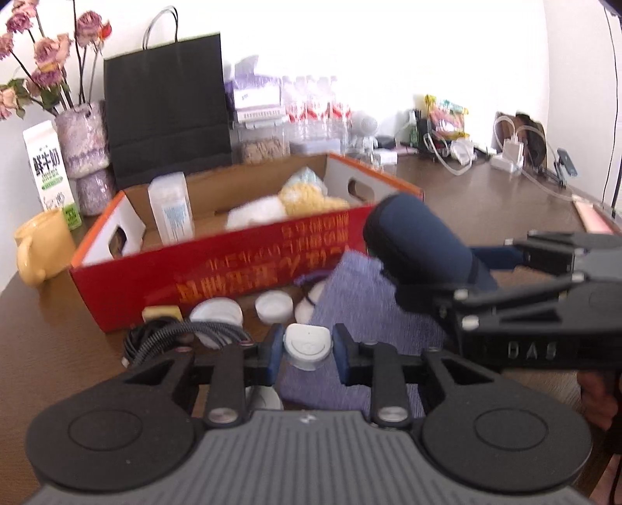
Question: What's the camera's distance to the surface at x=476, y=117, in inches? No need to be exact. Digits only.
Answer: 35

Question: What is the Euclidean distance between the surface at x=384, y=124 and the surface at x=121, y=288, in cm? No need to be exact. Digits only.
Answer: 82

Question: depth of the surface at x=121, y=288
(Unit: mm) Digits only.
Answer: 197

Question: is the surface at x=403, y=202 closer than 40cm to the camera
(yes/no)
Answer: Yes

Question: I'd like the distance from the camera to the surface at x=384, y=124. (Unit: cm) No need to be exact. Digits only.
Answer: 78

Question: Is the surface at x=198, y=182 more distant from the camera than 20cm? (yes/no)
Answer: Yes

